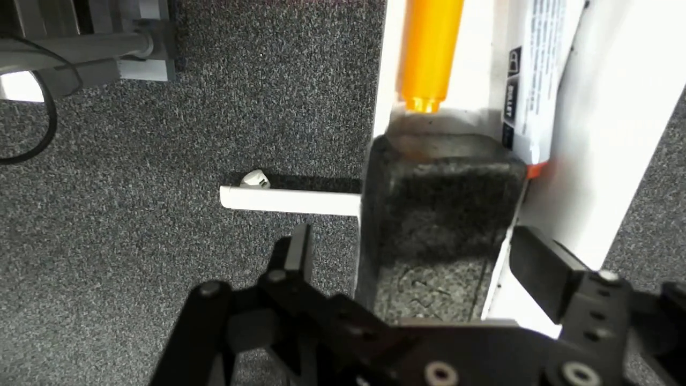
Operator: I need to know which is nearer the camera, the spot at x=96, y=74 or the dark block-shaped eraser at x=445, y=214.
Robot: The dark block-shaped eraser at x=445, y=214
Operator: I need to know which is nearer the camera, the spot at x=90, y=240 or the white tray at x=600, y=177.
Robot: The white tray at x=600, y=177
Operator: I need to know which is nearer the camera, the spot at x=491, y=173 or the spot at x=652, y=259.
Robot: The spot at x=491, y=173
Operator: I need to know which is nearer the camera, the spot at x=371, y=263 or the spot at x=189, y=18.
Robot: The spot at x=371, y=263
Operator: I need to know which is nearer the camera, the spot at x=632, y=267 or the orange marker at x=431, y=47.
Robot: The orange marker at x=431, y=47
